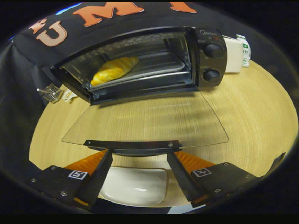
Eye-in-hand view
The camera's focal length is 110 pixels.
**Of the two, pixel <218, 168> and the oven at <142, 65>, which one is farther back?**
The oven at <142, 65>

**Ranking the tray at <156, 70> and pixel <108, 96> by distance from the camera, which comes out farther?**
Pixel <108, 96>

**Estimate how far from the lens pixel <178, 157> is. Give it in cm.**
12.1 cm

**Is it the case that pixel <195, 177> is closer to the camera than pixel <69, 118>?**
Yes

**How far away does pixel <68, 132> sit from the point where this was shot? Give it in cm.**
31.3 cm

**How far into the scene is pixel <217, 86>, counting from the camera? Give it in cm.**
28.4 cm

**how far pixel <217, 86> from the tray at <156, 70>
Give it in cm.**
18.7 cm

